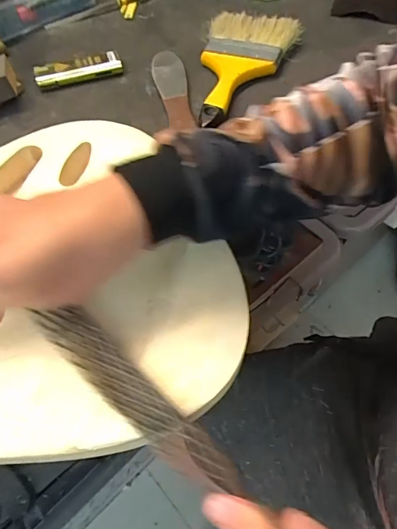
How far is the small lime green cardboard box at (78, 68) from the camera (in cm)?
51.3
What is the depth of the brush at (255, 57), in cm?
49.5
